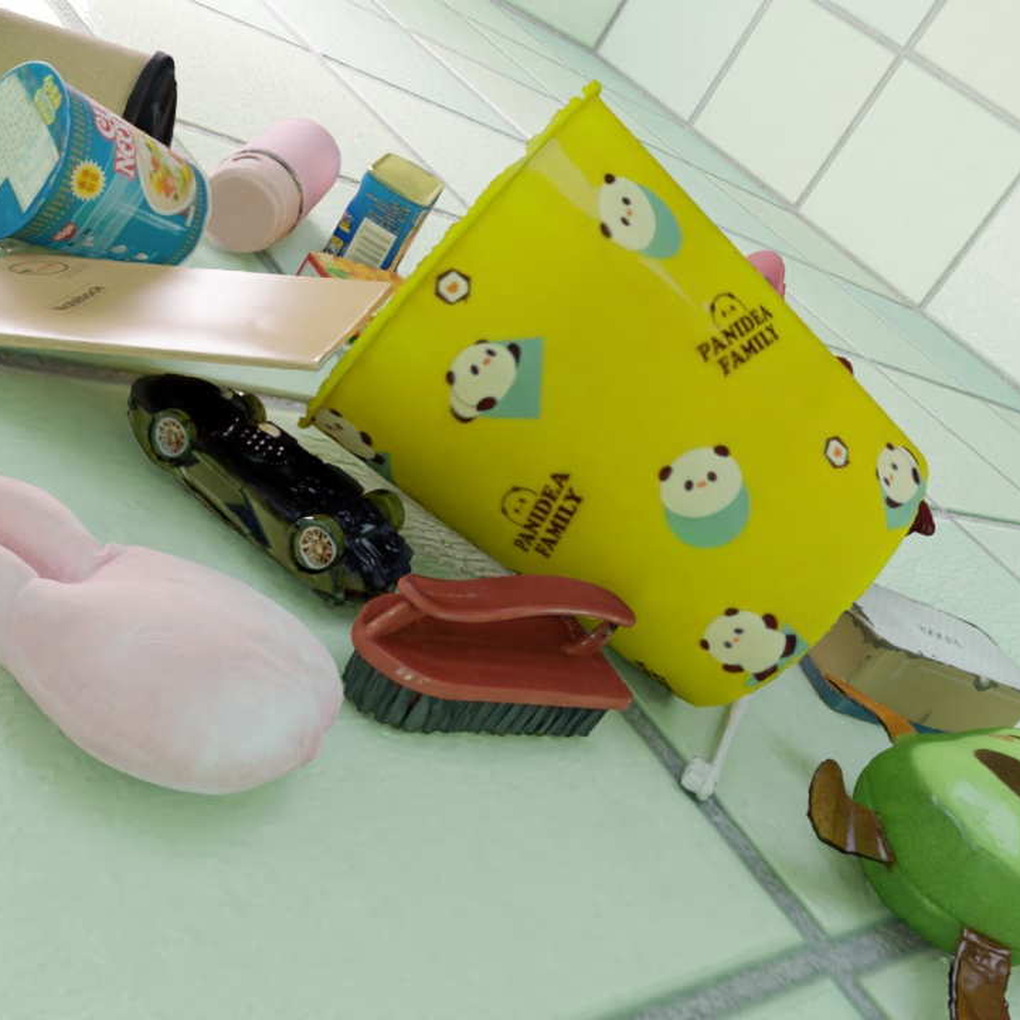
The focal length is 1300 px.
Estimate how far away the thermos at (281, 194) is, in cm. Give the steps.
Edges: (212, 240), (324, 128)
Real size across the view ≈ 11.5 cm
Apparent size = sqrt((324 - 212)^2 + (240 - 128)^2) = 158 px
Distance from the camera = focal length * real size / apparent size = 1300 * 11.5 / 158 = 94.6 cm
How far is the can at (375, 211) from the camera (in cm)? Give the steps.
Edges: (413, 162), (355, 262)
Real size across the view ≈ 8.7 cm
Apparent size = sqrt((413 - 355)^2 + (262 - 162)^2) = 116 px
Distance from the camera = focal length * real size / apparent size = 1300 * 8.7 / 116 = 97.5 cm
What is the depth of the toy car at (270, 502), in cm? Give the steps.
Edges: (136, 379), (400, 578)
Real size across the view ≈ 15.5 cm
Apparent size = sqrt((400 - 136)^2 + (578 - 379)^2) = 331 px
Distance from the camera = focal length * real size / apparent size = 1300 * 15.5 / 331 = 60.9 cm
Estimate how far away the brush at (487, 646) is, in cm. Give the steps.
Edges: (342, 679), (628, 686)
Real size across the view ≈ 12.6 cm
Apparent size = sqrt((628 - 342)^2 + (686 - 679)^2) = 286 px
Distance from the camera = focal length * real size / apparent size = 1300 * 12.6 / 286 = 57.3 cm
